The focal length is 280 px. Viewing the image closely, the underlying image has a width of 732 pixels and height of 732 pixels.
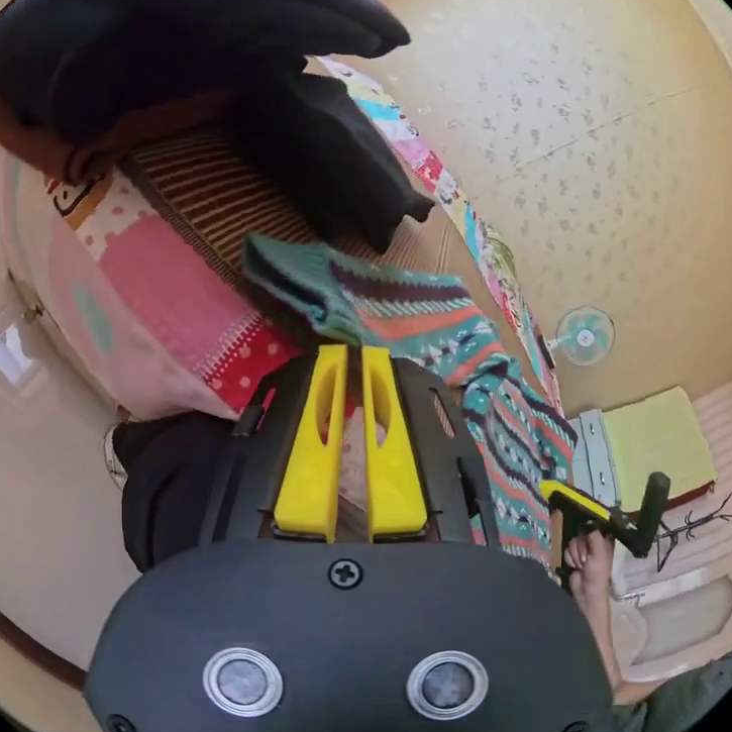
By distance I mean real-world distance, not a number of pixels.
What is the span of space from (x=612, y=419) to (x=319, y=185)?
3590 millimetres

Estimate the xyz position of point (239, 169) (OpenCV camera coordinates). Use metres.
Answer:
(-0.167, -0.260, 0.301)

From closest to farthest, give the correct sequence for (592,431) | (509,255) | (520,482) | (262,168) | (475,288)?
1. (262,168)
2. (520,482)
3. (475,288)
4. (509,255)
5. (592,431)

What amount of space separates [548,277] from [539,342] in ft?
1.756

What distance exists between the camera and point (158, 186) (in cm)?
21.5

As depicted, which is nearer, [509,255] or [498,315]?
[498,315]

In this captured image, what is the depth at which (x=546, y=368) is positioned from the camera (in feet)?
6.161

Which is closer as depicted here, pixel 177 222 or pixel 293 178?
pixel 177 222

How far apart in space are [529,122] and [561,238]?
882mm

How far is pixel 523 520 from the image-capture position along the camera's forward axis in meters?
0.557

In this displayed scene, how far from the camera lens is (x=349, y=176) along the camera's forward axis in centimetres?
32.1

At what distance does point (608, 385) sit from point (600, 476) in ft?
3.029

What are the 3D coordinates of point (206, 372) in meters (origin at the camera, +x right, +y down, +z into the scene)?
(-0.145, 0.007, 0.236)

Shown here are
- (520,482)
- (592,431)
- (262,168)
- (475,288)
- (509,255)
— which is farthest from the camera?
(592,431)

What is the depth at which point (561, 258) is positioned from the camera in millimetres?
1813

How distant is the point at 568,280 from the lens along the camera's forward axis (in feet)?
6.206

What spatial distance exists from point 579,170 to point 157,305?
2.398 meters

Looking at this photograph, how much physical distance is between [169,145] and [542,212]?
88.92 inches

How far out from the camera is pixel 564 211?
1584mm

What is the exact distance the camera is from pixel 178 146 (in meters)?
0.237

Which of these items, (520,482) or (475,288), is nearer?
(520,482)

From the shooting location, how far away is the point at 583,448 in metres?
2.433

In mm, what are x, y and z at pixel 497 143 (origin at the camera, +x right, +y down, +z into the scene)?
(915, -1504, 1465)
